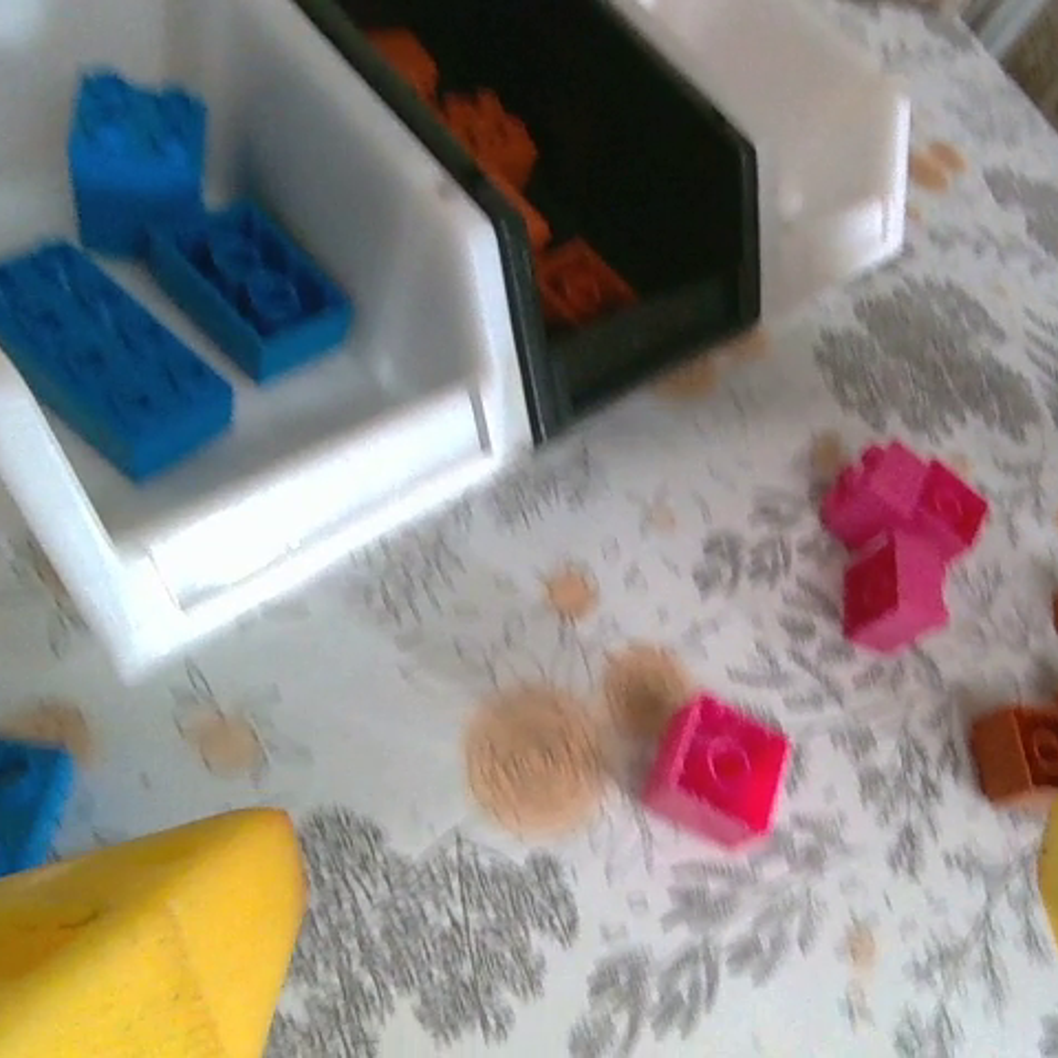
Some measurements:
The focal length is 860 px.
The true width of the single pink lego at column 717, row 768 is 4 cm.
